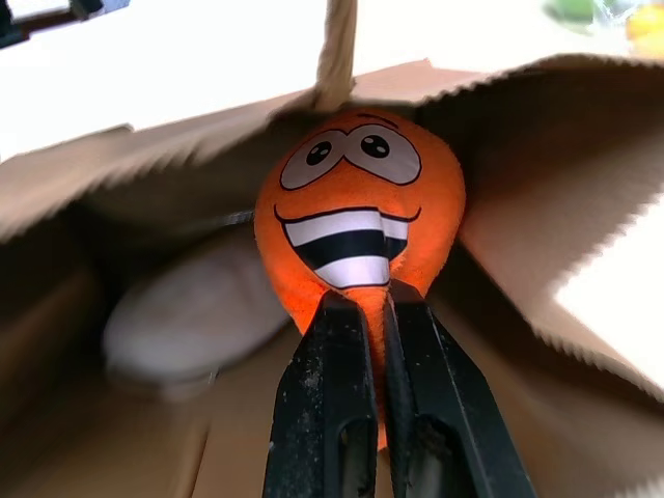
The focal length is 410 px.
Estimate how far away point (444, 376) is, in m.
0.065
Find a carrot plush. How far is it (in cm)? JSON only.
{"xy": [360, 208], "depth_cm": 9.7}
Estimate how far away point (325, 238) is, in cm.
9.6
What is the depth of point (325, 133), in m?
0.119
